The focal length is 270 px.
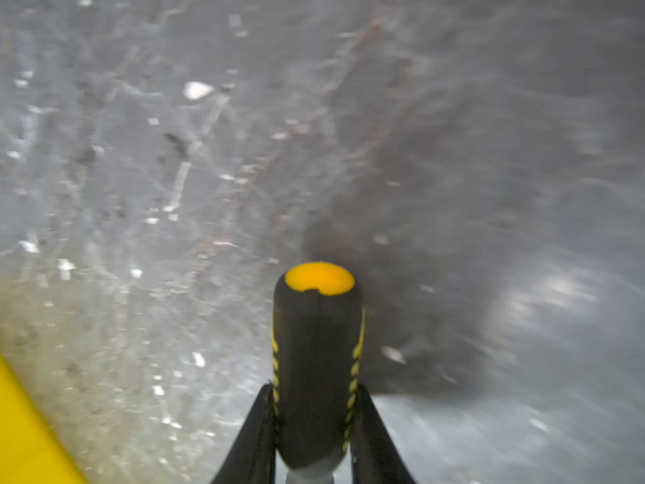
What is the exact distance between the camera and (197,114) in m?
0.087

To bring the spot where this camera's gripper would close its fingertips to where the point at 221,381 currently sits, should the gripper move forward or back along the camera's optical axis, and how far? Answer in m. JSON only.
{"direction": "forward", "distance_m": 0.023}

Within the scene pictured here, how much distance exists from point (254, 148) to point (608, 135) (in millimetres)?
89

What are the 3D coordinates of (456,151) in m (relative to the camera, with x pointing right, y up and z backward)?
(0.034, 0.022, -0.070)

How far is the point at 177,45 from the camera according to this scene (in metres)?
0.083

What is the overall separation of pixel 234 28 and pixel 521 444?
147 millimetres

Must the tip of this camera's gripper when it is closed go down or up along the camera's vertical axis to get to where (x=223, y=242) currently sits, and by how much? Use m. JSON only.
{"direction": "up", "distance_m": 0.050}

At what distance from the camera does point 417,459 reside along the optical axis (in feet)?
0.327

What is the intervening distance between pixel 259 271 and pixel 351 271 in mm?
33

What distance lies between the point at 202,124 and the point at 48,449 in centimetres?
23.0

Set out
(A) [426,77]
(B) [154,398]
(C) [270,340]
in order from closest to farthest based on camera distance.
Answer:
1. (A) [426,77]
2. (C) [270,340]
3. (B) [154,398]

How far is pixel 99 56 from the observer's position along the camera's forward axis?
0.092 metres

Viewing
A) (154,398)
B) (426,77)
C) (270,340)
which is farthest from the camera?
(154,398)

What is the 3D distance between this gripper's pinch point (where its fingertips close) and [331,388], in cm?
3.0

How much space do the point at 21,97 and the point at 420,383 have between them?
7.20 inches

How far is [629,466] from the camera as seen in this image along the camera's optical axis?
79mm

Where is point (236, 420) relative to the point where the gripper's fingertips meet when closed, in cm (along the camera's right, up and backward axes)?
(-3.6, -2.5, -2.7)

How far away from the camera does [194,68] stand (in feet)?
0.274

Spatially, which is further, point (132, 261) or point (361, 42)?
point (132, 261)

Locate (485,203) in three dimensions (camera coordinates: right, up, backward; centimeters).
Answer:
(4.2, 0.9, -7.1)

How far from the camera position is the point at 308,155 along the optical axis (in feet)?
0.265

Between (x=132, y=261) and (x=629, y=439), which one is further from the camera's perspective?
(x=132, y=261)

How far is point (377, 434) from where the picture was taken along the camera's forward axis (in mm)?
68

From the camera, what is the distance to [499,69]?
0.063m

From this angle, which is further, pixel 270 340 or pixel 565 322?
pixel 270 340

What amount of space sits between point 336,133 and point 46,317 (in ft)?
0.586

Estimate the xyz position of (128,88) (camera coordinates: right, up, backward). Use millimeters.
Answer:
(-66, 49, -92)
